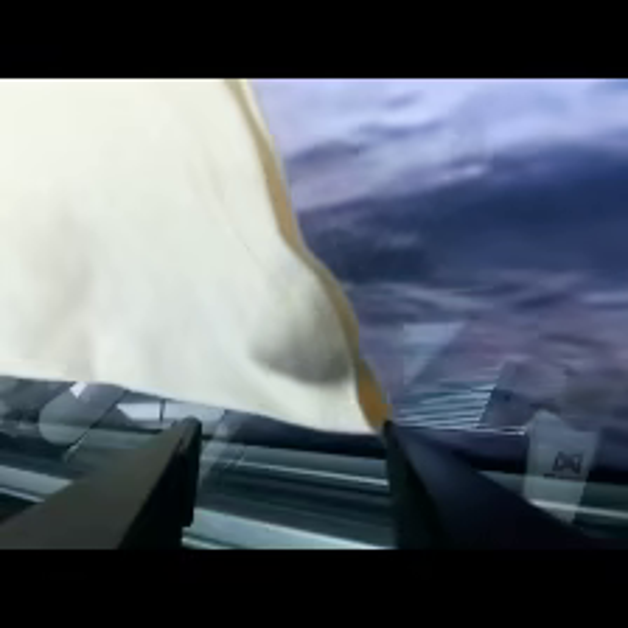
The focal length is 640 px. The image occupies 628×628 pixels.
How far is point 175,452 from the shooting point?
0.141 m

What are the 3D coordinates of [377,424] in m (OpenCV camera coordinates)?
(0.030, 0.022, 0.185)

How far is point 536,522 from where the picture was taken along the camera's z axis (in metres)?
0.107

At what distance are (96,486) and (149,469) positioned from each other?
12 millimetres

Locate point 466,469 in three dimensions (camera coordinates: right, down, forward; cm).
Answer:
(4.0, 2.5, 13.2)

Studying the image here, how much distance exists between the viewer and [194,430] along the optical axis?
6.23 inches

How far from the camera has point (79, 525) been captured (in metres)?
0.105

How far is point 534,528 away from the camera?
10.6 centimetres

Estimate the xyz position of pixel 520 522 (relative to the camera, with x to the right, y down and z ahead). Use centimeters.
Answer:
(4.1, 2.9, 10.7)

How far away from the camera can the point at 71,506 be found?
0.113m

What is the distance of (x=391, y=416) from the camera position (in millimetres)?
189

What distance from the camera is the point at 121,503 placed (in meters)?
0.114

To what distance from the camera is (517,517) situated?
110mm

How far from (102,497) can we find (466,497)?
0.066m
